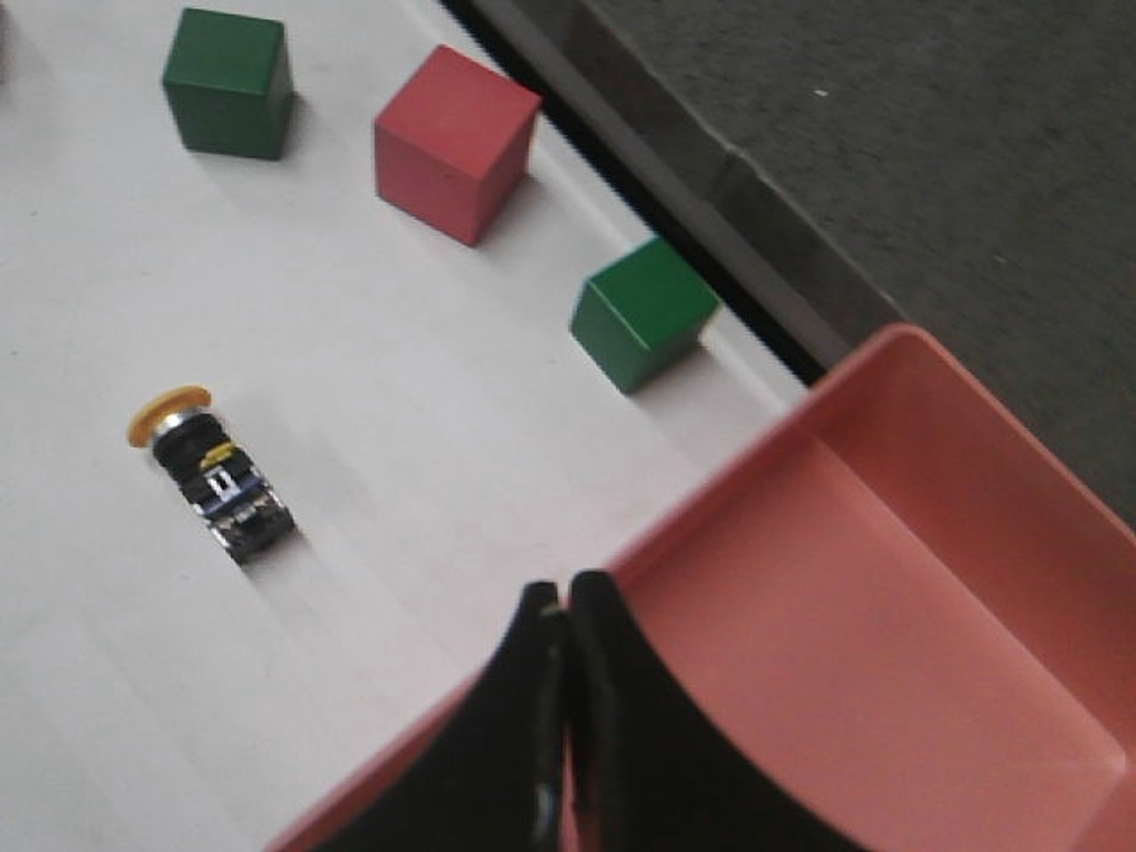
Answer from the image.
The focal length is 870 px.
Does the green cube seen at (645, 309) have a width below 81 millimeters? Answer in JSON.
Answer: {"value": true}
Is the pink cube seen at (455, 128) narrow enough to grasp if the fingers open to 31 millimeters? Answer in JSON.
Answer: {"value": false}
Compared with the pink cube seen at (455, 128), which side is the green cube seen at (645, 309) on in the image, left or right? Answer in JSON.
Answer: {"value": "right"}
